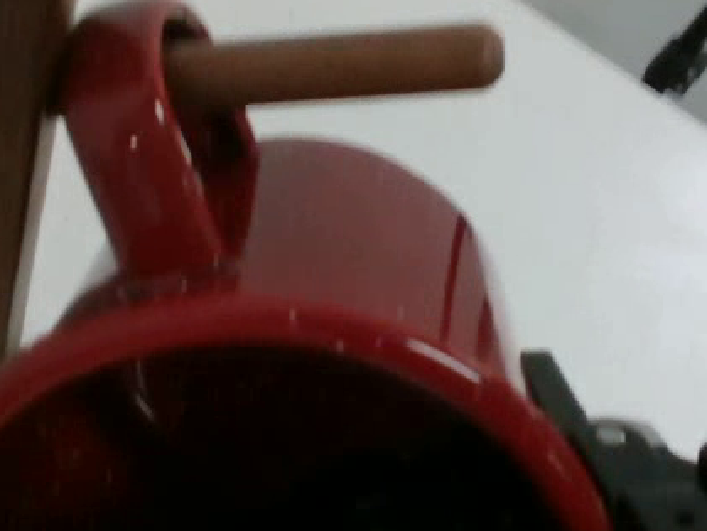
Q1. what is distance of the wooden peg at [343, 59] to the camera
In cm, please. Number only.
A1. 13.0

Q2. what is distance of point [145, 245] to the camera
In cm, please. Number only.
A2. 12.8

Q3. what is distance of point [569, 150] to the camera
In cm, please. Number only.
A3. 54.5

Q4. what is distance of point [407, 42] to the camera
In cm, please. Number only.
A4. 12.9

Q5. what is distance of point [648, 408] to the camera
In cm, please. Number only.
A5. 47.5

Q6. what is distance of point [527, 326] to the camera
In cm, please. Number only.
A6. 47.6

